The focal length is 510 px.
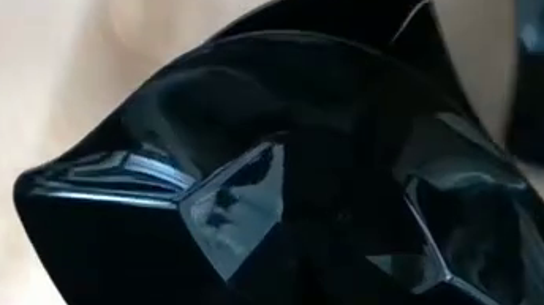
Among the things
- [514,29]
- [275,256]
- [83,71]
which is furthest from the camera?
[83,71]

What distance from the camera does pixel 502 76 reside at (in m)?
0.11

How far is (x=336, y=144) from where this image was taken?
0.10 meters

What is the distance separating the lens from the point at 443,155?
4.06 inches

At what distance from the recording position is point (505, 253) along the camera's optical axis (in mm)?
102

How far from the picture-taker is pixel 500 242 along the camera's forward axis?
0.335ft

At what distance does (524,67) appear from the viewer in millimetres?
104

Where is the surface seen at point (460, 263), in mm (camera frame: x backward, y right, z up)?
(-101, 36, -21)

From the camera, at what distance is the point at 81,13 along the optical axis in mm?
129

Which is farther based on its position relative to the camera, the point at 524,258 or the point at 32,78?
the point at 32,78

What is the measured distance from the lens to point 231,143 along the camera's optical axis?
0.10 meters

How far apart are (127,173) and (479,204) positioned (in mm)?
70

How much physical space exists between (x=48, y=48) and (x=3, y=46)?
14 millimetres

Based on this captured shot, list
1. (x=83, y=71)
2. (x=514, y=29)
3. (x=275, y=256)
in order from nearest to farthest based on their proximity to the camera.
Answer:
(x=275, y=256)
(x=514, y=29)
(x=83, y=71)

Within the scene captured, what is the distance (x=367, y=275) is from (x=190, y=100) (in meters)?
0.05

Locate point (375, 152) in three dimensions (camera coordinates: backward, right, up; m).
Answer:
(-0.102, 0.020, 0.000)

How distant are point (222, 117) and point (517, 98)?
0.195 ft

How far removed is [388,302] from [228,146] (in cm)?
4.7

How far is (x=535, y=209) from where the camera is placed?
0.10 m

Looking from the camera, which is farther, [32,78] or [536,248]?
[32,78]

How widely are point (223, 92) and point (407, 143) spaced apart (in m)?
0.04

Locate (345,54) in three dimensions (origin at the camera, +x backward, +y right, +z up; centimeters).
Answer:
(-10.5, 1.5, 2.0)
